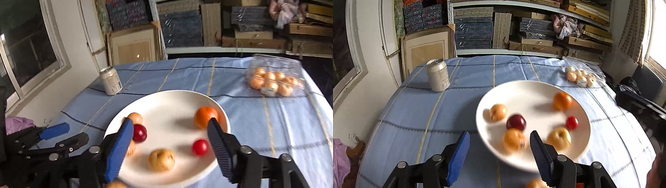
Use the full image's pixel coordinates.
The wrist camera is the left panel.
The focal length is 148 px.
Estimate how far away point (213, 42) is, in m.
1.281
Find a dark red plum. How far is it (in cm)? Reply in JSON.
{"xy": [139, 133], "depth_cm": 27.8}
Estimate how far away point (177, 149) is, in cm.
26.6
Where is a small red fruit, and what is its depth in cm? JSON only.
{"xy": [200, 146], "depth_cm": 23.0}
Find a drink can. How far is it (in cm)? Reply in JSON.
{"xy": [111, 80], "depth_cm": 46.8}
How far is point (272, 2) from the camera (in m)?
0.869
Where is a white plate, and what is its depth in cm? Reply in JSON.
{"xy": [170, 106], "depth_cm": 37.5}
